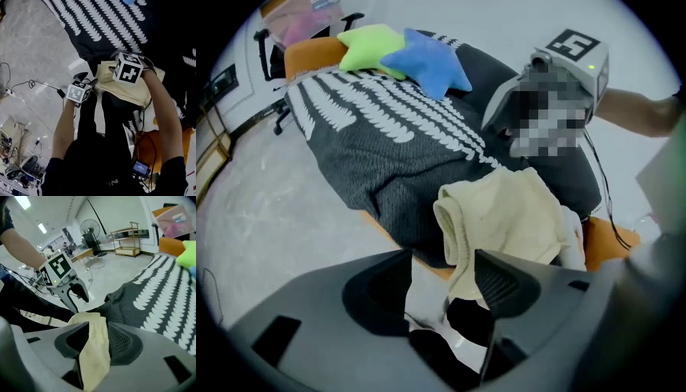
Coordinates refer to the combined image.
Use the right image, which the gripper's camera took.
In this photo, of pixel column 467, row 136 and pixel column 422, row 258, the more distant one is pixel column 467, row 136.
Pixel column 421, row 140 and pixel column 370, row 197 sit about 15 cm from each other.
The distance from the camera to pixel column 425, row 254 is 15 cm.
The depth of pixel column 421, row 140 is 22 cm.
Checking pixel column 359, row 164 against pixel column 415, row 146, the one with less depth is pixel column 359, row 164.
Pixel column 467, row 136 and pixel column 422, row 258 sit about 32 cm from each other.
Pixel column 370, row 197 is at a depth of 14 cm.
